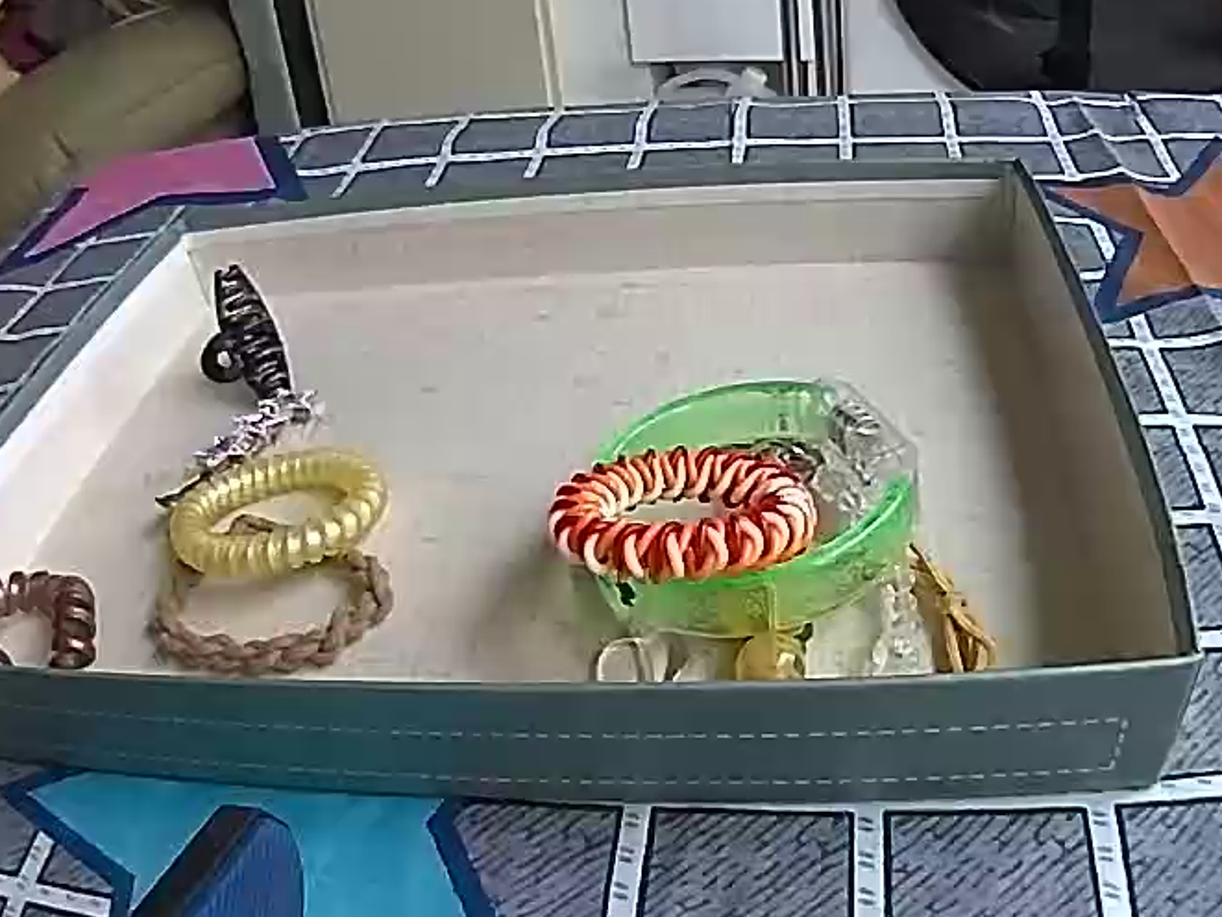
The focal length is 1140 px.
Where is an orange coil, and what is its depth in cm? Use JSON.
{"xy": [760, 503], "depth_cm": 22.9}
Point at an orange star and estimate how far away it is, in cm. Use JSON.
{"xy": [1211, 235], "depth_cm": 37.7}
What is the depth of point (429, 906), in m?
0.19
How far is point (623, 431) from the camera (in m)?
0.27
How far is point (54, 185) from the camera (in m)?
0.82
